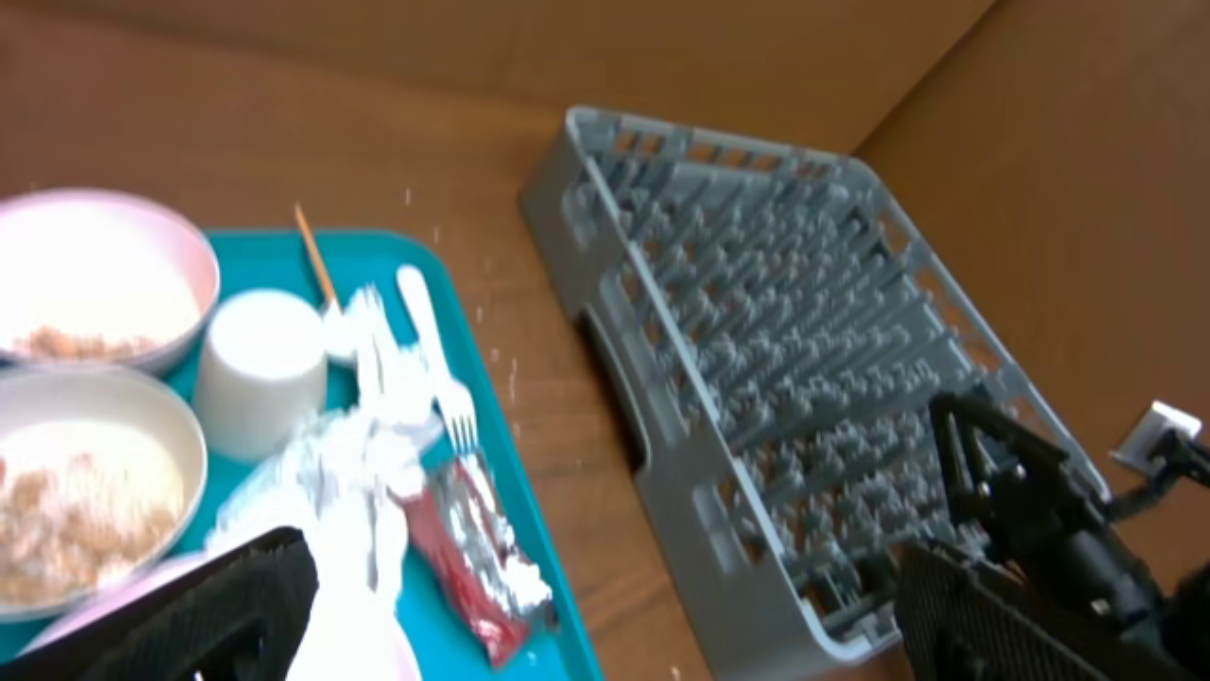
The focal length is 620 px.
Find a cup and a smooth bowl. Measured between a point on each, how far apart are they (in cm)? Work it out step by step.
Cup: pixel (261, 369), depth ≈ 31.2 cm
Smooth bowl: pixel (106, 258), depth ≈ 36.4 cm
Gap in the image plane ≈ 14.0 cm
Depth gap = 36.4 − 31.2 = 5.2 cm
Distance = √(gap in the image plane² + depth gap²) = √(14.0² + 5.2²) = 14.9 cm
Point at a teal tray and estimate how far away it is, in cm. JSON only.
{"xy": [261, 256], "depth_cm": 43.9}
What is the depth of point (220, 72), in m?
0.529
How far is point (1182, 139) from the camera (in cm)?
72.2
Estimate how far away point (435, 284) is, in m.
0.492
